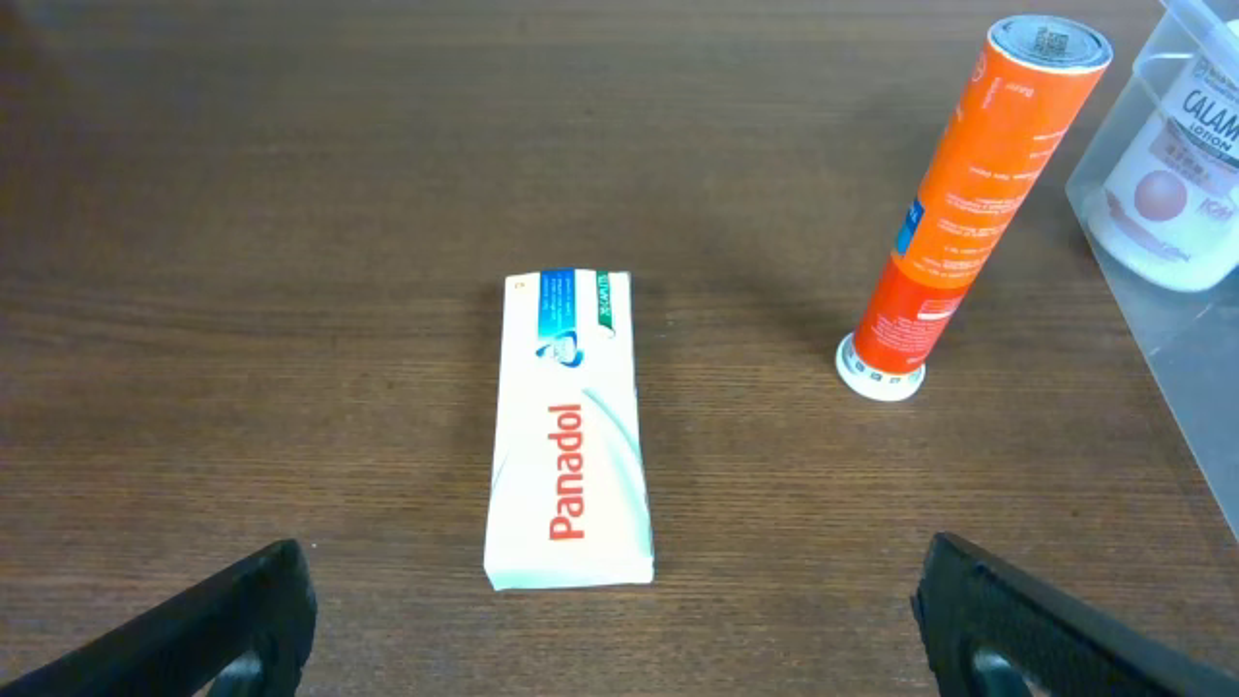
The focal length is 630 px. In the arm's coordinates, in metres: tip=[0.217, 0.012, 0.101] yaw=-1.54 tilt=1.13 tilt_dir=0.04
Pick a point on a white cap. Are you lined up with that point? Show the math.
White cap: pixel (883, 386)
Going straight down, the gripper lands: below the image
Gap right in the image ~ 0.103 m
Gap up in the image ~ 0.113 m
Image right, in the arm's axes = (cos(yaw), sin(yaw)) = (cos(-1.54), sin(-1.54)) = (0.031, -1.000)
Image up, in the arm's axes = (-sin(yaw), cos(yaw)) = (1.000, 0.031)
Move = gap right * image right + gap up * image up = 0.103 * (0.031, -1.000) + 0.113 * (1.000, 0.031) = (0.116, -0.099) m
Target = tip + move = (0.217, 0.012) + (0.116, -0.099) = (0.333, -0.087) m
Distance to move = sqrt(0.116**2 + (-0.099)**2) = 0.153 m
Lined up (within 0.02 m)? 0.153 >= 0.02, so no
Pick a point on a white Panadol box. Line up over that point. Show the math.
White Panadol box: pixel (570, 539)
Going straight down, the gripper lands: below the image
Gap right in the image ~ -0.017 m
Gap up in the image ~ 0.042 m
Image right, in the arm's axes = (cos(yaw), sin(yaw)) = (cos(-1.54), sin(-1.54)) = (0.031, -1.000)
Image up, in the arm's axes = (-sin(yaw), cos(yaw)) = (1.000, 0.031)
Move = gap right * image right + gap up * image up = -0.017 * (0.031, -1.000) + 0.042 * (1.000, 0.031) = (0.041, 0.018) m
Target = tip + move = (0.217, 0.012) + (0.041, 0.018) = (0.258, 0.030) m
Distance to move = sqrt(0.041**2 + 0.018**2) = 0.045 m
Lined up before moving (within 0.02 m)? 0.045 >= 0.02, so no
